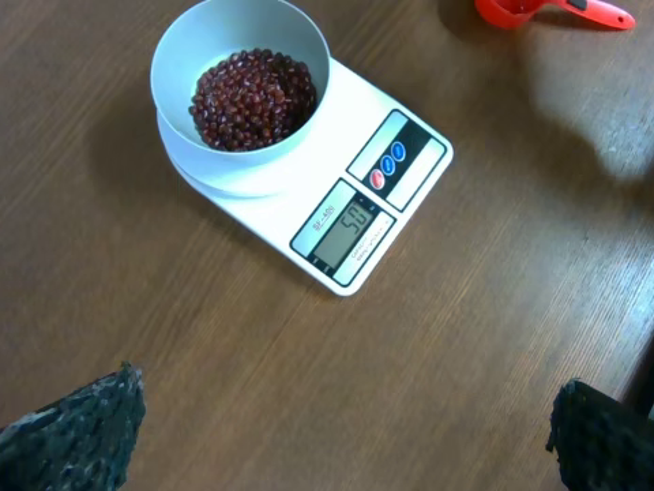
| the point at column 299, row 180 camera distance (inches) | 13.4 |
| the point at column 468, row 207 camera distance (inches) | 14.2 |
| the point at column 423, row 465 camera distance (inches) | 12.7 |
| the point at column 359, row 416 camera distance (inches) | 13.0 |
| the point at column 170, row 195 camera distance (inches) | 14.7 |
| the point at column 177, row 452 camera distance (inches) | 13.1 |
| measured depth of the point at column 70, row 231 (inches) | 14.6 |
